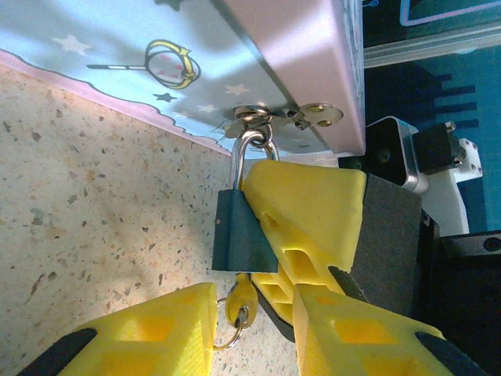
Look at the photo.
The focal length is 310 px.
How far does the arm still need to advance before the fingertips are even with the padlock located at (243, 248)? Around 0.2 inches forward.
